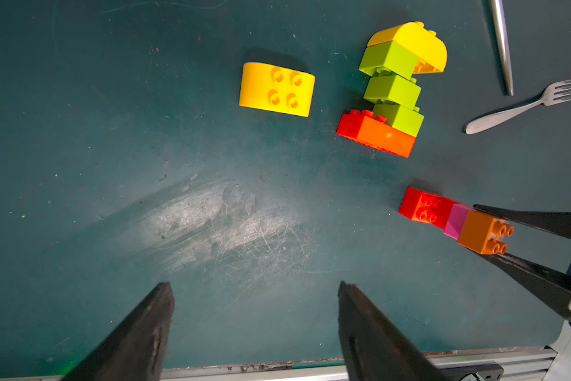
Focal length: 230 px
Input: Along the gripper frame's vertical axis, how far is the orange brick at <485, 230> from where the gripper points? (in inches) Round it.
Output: You'd move 2 inches down.
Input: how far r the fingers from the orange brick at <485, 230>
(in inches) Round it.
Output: Around 9 inches, I'd say.
